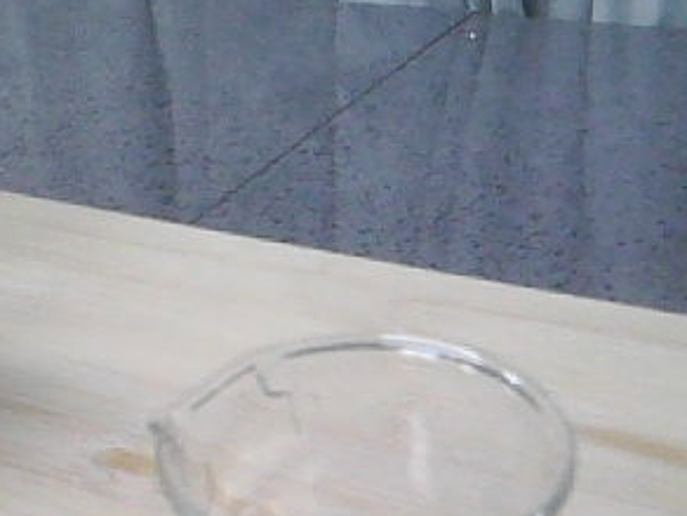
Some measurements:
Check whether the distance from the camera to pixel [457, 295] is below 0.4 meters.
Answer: Yes
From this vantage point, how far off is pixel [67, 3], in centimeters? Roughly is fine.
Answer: 65 centimeters
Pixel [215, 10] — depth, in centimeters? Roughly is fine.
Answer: 63 centimeters
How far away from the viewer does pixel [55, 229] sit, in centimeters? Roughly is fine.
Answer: 33 centimeters
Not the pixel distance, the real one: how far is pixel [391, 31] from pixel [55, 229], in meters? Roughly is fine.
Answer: 0.29 meters
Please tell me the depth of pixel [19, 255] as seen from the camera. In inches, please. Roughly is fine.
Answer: 12 inches
